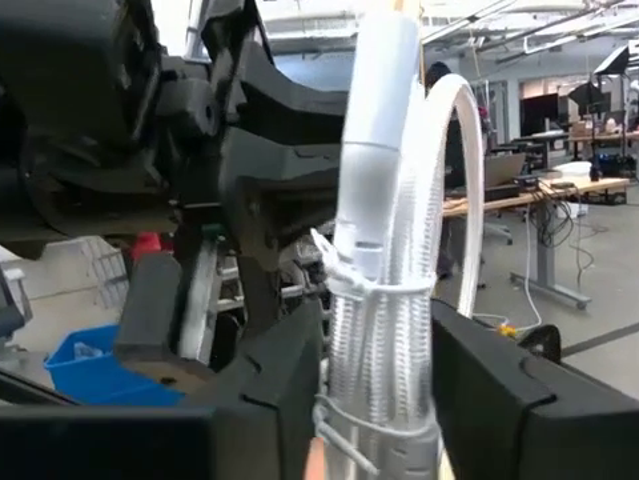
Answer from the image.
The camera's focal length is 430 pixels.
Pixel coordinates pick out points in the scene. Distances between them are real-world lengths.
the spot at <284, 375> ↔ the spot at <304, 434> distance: 22 millimeters.
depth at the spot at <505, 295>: 3005 millimeters.
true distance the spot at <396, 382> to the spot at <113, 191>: 132 millimeters.
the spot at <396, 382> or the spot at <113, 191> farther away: The spot at <113, 191>.
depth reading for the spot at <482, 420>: 71 millimeters.
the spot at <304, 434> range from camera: 81 millimeters.
